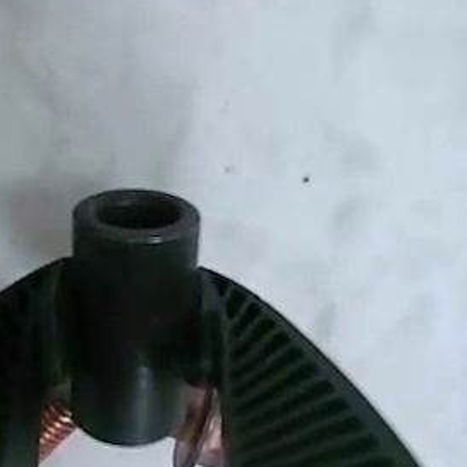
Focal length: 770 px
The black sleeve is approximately 2.1 centimetres in width.
